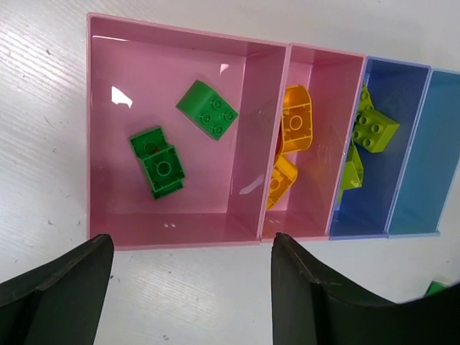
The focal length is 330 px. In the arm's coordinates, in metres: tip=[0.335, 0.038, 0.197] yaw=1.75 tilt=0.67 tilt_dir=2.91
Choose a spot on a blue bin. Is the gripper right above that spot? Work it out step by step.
Blue bin: pixel (397, 84)
Going straight down, the gripper lands at: (127, 174)
Offset right in the image ≈ 0.262 m
Offset up in the image ≈ 0.087 m
Image right, in the arm's axes = (cos(yaw), sin(yaw)) = (cos(1.75), sin(1.75)) = (-0.178, 0.984)
Image up, in the arm's axes = (-sin(yaw), cos(yaw)) = (-0.984, -0.178)
Move = offset right × image right + offset up × image up = 0.262 × (-0.178, 0.984) + 0.087 × (-0.984, -0.178) = (-0.132, 0.242) m
New position = tip + move = (0.335, 0.038) + (-0.132, 0.242) = (0.203, 0.280) m
Distance to move = √((-0.132)² + 0.242²) = 0.276 m
Lined up (within 0.02 m)? 0.276 ≥ 0.02, so no
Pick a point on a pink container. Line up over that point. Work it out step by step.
Pink container: pixel (143, 63)
Going straight down, the gripper lands at: (127, 174)
Offset right in the image ≈ 0.017 m
Offset up in the image ≈ 0.098 m
Image right, in the arm's axes = (cos(yaw), sin(yaw)) = (cos(1.75), sin(1.75)) = (-0.178, 0.984)
Image up, in the arm's axes = (-sin(yaw), cos(yaw)) = (-0.984, -0.178)
Move = offset right × image right + offset up × image up = 0.017 × (-0.178, 0.984) + 0.098 × (-0.984, -0.178) = (-0.099, -0.001) m
New position = tip + move = (0.335, 0.038) + (-0.099, -0.001) = (0.236, 0.037) m
Distance to move = √((-0.099)² + (-0.001)²) = 0.099 m
Lined up already (within 0.02 m)? 0.099 ≥ 0.02, so no
